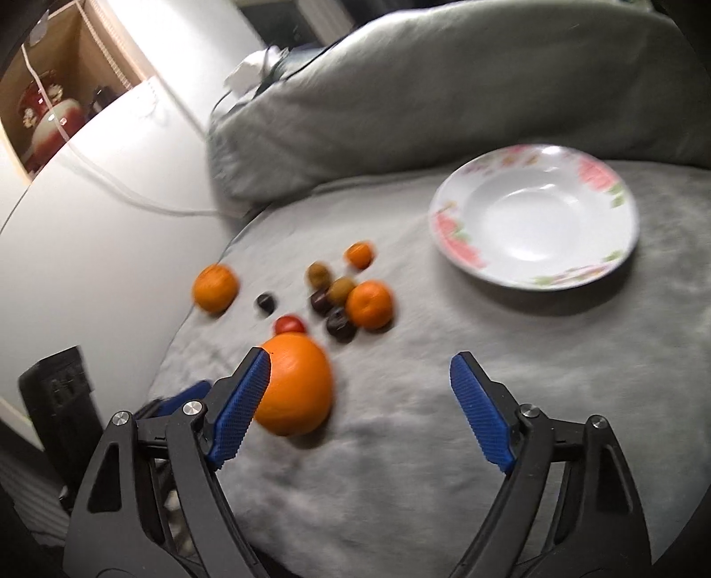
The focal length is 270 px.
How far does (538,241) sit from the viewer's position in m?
0.184

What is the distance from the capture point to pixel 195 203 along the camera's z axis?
1.408 ft

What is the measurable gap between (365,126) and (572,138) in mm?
244

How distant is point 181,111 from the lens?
14.47 inches

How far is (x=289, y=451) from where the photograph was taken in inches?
6.77

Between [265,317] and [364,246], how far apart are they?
0.454ft

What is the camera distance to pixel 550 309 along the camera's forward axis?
0.493 ft

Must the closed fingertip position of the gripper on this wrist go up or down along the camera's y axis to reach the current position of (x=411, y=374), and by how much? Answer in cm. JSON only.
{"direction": "down", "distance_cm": 2.7}

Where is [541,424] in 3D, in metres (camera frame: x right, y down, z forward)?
(0.054, 0.043, 0.059)

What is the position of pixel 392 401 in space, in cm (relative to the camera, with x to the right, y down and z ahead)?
(2.3, 7.9, 16.7)

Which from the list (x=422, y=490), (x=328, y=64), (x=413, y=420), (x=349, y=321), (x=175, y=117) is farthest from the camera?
(x=175, y=117)

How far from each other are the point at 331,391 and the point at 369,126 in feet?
0.938

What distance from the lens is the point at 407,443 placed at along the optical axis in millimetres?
143

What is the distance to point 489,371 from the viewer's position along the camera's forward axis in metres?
0.149

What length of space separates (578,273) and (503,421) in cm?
12.6

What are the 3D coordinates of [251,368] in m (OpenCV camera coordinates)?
(-0.040, 0.033, 0.094)

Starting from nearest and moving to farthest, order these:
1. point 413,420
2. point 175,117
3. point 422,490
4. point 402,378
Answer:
point 422,490 < point 413,420 < point 402,378 < point 175,117

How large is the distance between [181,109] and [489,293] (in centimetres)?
57.7

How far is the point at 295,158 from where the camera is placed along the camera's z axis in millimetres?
390

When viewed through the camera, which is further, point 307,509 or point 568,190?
point 568,190

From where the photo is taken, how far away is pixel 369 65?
22.3cm

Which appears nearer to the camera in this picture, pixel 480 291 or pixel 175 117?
pixel 480 291

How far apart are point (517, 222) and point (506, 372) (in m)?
0.132

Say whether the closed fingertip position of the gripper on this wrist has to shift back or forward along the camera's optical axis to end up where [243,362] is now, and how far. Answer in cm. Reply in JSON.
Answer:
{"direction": "back", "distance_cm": 3.3}

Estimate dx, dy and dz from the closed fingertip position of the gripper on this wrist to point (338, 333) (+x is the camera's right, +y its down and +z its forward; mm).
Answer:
(-16, 5, 87)

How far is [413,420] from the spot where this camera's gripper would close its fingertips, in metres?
0.064

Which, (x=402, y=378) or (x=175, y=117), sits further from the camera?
(x=175, y=117)
